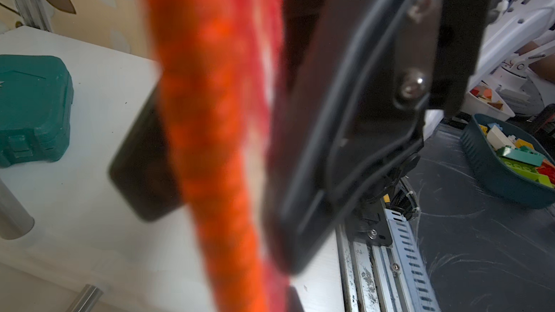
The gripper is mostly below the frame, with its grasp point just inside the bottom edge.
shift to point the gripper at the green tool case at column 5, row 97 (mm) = left: 354, up: 18
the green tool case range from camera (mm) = 316
